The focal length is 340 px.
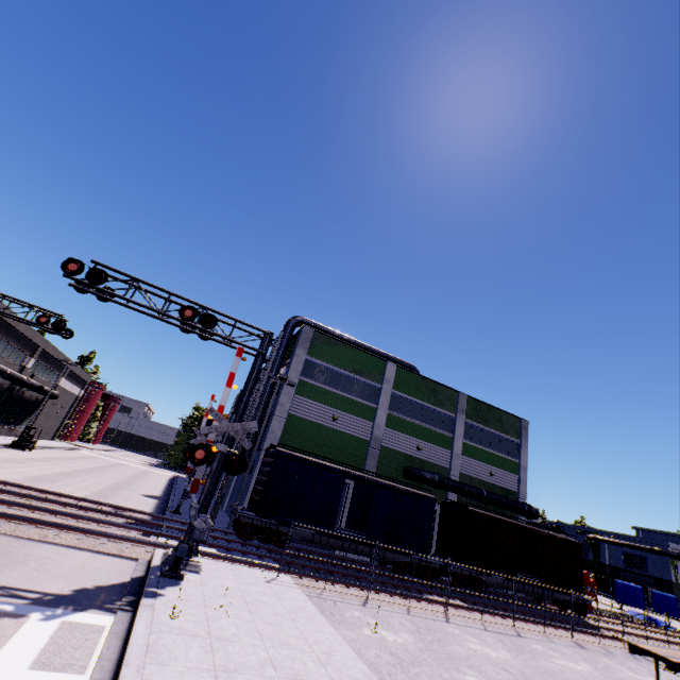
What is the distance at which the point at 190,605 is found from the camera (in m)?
8.74

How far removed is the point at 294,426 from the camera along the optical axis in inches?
983

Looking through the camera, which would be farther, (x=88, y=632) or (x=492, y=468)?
(x=492, y=468)

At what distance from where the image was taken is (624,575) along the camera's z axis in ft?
204

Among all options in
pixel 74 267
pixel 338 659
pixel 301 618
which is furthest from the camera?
pixel 74 267

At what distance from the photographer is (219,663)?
6.54m

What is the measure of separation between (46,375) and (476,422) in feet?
169

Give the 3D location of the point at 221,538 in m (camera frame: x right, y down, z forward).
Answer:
(-5.97, 9.98, 17.12)

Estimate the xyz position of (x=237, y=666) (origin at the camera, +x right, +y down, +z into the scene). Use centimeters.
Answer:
(-199, 635, 661)

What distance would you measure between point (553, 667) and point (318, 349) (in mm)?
21291

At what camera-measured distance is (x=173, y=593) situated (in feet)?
30.1

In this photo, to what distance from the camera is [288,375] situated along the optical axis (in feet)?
84.3

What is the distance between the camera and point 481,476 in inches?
1198

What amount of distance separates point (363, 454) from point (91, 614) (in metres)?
20.5

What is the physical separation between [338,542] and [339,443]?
7.70 m

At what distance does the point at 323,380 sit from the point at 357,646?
17896 millimetres

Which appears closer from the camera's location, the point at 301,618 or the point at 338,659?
the point at 338,659

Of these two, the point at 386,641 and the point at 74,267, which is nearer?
the point at 386,641

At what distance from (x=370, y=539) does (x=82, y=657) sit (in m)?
16.1

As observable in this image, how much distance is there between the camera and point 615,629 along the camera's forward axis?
2295 centimetres

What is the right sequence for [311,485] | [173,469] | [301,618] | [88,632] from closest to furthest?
[88,632] → [301,618] → [311,485] → [173,469]

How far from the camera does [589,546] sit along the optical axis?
68.5m

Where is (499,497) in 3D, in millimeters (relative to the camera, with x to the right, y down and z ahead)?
(13463, 13284, 28625)
